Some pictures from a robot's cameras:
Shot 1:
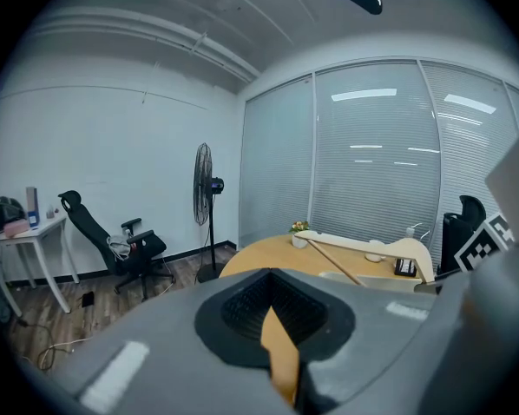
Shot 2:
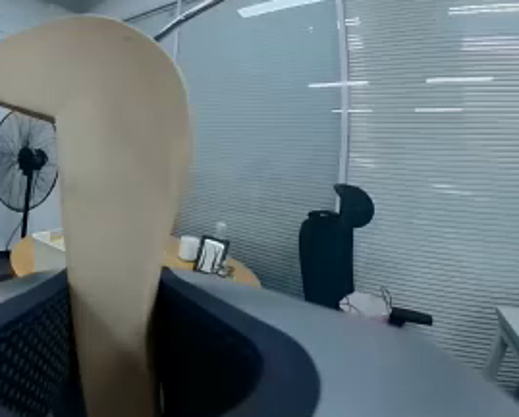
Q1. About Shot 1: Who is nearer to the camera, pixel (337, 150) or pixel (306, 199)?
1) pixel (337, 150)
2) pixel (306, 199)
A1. 1

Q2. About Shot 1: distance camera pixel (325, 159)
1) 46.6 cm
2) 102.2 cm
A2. 2

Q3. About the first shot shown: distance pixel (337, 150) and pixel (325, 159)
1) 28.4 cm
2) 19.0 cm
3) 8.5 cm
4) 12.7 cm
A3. 4

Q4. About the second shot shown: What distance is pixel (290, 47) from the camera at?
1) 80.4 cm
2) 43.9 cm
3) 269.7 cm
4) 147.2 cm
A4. 4

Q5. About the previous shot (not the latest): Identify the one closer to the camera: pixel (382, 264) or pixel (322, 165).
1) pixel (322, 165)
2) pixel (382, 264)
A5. 2

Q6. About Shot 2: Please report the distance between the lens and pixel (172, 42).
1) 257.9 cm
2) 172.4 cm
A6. 2

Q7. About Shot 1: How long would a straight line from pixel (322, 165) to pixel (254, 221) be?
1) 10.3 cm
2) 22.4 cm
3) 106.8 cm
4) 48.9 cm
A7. 3

